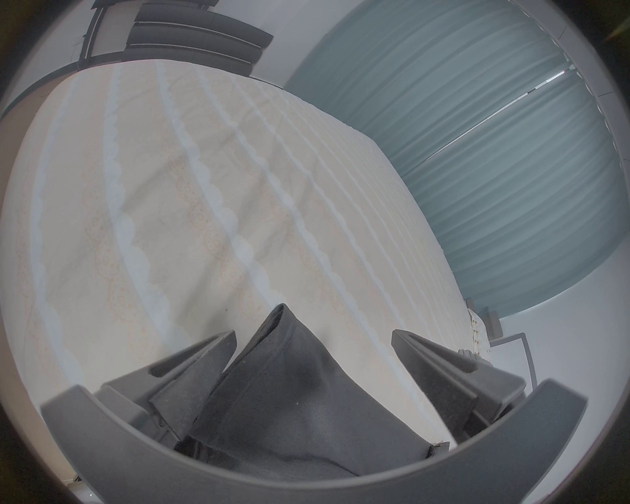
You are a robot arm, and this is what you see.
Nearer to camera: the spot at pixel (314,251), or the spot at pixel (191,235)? the spot at pixel (191,235)
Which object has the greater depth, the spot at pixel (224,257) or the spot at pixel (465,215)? the spot at pixel (465,215)
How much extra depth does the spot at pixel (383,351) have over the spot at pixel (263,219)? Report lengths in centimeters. 3.6 centimeters
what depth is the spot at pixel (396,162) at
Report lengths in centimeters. 123.8 centimeters
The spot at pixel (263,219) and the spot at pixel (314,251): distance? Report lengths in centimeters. 6.5 centimeters
